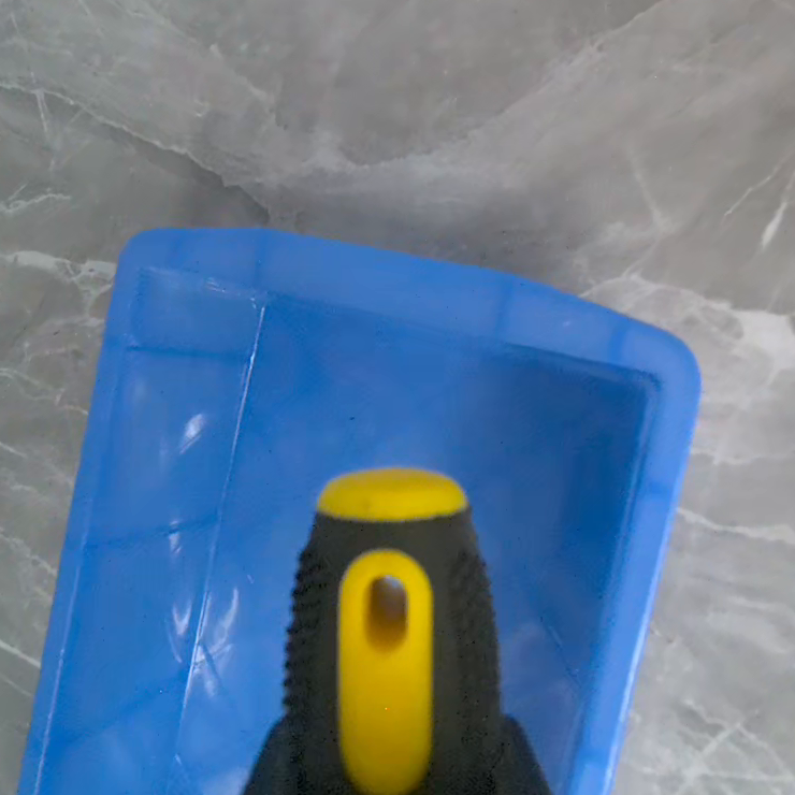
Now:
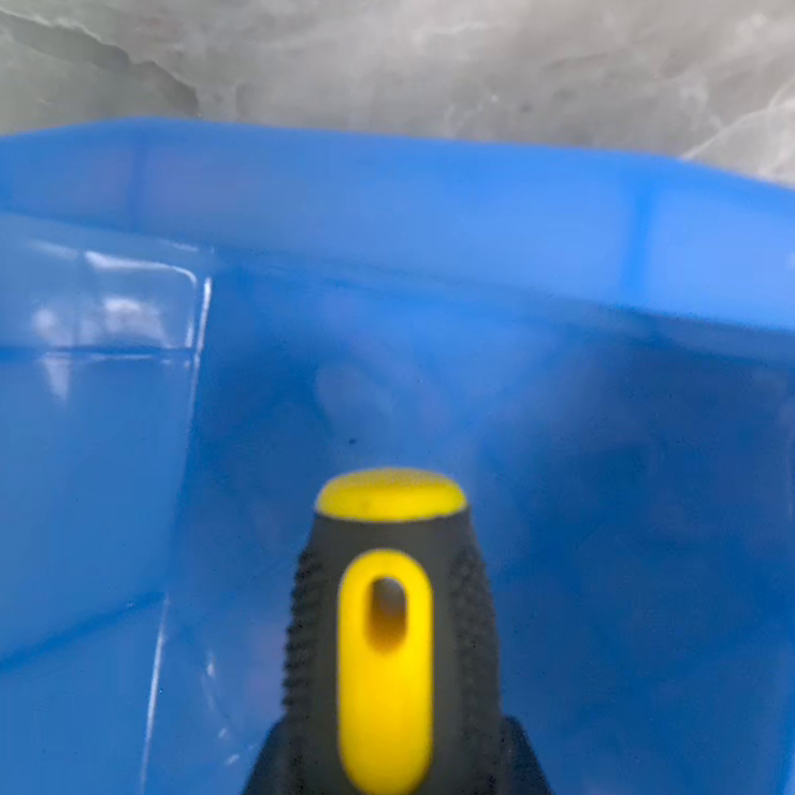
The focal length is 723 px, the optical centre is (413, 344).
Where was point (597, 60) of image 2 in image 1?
[527, 234]
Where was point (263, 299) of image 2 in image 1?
[304, 356]
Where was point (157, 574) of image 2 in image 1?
[214, 533]
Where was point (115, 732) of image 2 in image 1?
[178, 637]
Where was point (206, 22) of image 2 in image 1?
[279, 167]
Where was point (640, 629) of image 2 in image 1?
[526, 582]
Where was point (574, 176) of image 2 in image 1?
[487, 333]
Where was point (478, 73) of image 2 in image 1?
[455, 230]
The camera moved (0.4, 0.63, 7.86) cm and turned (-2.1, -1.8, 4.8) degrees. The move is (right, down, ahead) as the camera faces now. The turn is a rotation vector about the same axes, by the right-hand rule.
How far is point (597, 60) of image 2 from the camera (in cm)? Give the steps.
Same point in image 1: (527, 234)
Lens distortion: small, but non-square pixels can throw off triangulation
Depth ≈ 12.6 cm
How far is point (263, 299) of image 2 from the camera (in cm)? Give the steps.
Same point in image 1: (304, 356)
Lens distortion: small
With the camera's turn undone = (304, 356) rotated by (2.1, 1.8, -4.8) degrees = (327, 338)
Shift in x = 327 − 263 = 64 px
Pixels from centre = 327 − 413 = -86 px
Depth = (focal length × move right − pixels from centre × move ahead) ÷ shift = (723 × 0.4 − (-86) × 7.86) ÷ 64 = (289.2 − (-675.96)) ÷ 64 = 965.16 ÷ 64 = 15.1 cm
